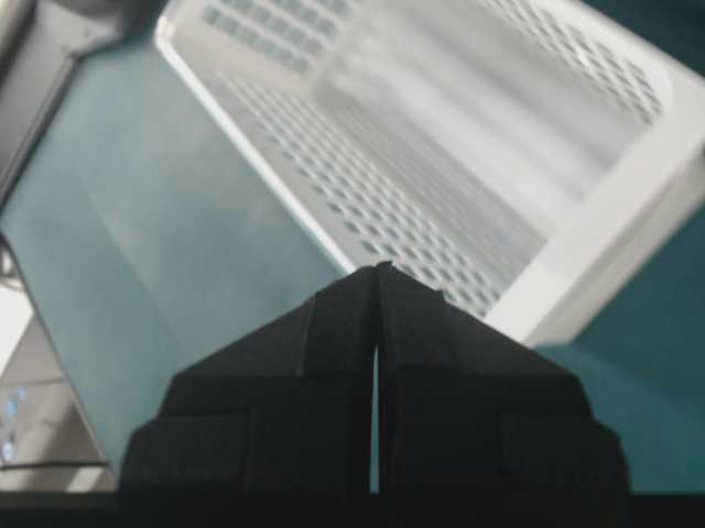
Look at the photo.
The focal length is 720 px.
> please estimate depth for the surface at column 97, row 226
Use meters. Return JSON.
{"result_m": 0.628}
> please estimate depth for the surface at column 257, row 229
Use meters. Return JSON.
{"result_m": 0.504}
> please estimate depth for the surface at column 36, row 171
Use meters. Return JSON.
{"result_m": 0.709}
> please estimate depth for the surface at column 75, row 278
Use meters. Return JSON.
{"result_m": 0.638}
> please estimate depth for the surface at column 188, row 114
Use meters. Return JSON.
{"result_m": 0.570}
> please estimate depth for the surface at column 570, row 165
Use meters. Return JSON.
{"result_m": 0.368}
